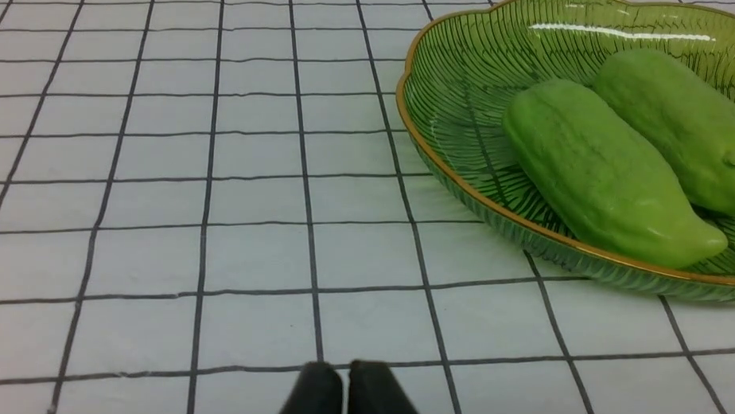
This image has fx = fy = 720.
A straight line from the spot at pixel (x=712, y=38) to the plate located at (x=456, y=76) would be 6.0 inches long.
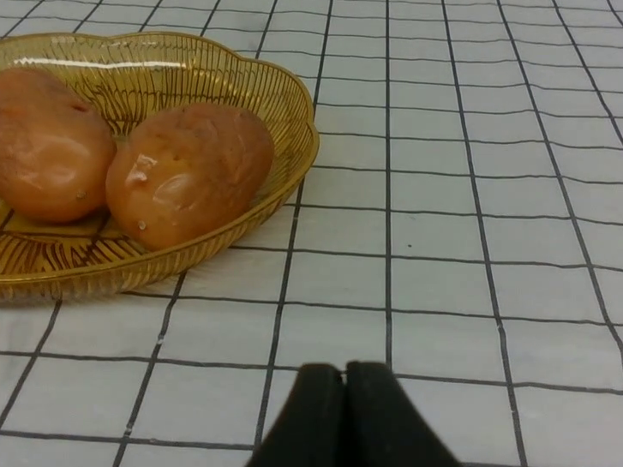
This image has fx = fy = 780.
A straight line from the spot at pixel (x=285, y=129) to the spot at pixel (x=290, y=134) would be 0.3 inches long.
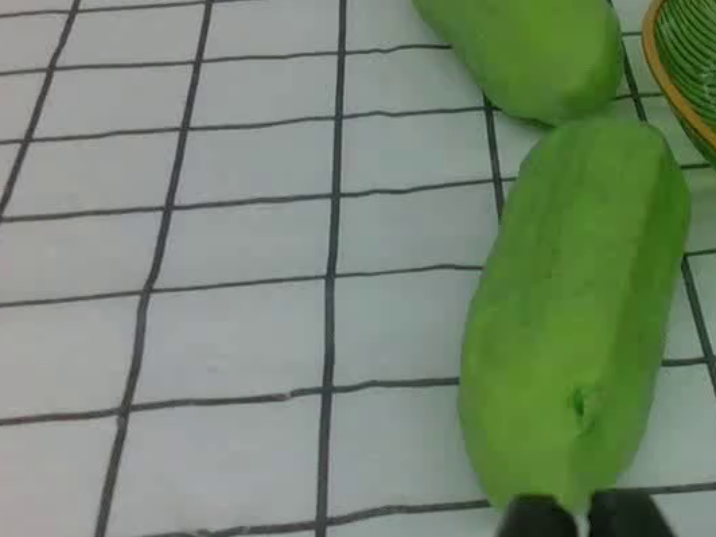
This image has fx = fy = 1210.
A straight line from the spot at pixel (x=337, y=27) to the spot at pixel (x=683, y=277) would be 6.7 inches long.
